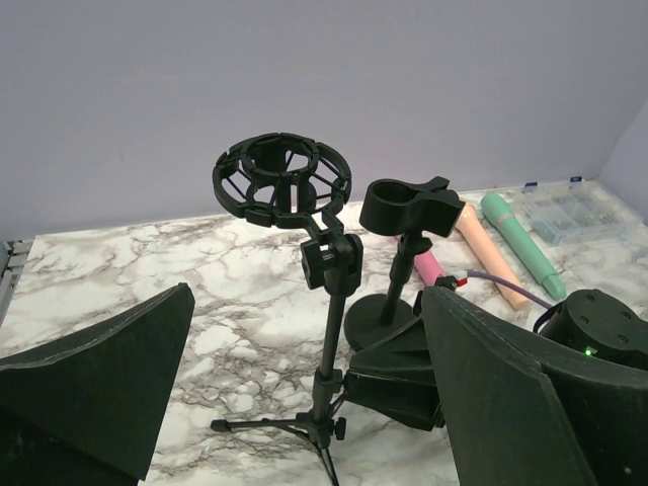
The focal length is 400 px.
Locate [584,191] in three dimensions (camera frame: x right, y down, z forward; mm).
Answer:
(561, -122, 854)

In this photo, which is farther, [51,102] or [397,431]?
[51,102]

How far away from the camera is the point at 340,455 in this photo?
0.43 metres

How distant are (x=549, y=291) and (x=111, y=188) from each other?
70.9cm

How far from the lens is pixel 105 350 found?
90mm

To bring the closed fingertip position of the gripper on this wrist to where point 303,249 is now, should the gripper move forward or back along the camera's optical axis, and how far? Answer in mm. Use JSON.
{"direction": "forward", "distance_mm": 64}

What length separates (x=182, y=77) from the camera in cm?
53.8

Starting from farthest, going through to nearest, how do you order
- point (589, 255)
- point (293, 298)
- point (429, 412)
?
point (589, 255), point (293, 298), point (429, 412)

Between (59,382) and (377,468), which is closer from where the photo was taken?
(59,382)

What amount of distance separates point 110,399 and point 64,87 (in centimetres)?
56.2

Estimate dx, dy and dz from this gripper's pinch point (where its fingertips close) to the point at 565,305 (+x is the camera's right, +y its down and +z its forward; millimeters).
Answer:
(184, 24, 144)

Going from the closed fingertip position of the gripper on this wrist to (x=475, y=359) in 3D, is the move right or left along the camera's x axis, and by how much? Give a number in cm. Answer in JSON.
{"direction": "right", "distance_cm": 4.4}

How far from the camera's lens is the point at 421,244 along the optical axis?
41.9 cm

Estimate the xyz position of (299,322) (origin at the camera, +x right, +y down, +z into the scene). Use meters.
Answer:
(-0.038, 0.103, 0.550)

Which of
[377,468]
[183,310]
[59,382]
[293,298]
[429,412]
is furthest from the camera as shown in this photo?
[293,298]

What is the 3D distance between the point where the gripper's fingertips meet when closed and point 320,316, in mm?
420

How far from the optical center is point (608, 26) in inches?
25.56

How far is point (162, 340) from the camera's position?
0.12 metres

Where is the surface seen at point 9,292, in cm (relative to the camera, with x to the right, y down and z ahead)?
(-44.8, 6.2, 55.4)

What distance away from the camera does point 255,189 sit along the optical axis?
0.26m

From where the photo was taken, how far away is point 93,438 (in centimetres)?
8.5

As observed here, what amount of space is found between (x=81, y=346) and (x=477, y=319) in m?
0.10

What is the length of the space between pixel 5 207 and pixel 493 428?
73.6 cm

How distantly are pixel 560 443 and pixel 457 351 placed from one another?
0.156 feet

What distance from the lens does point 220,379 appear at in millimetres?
482

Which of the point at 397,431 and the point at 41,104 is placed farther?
the point at 41,104

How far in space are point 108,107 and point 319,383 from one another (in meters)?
0.47
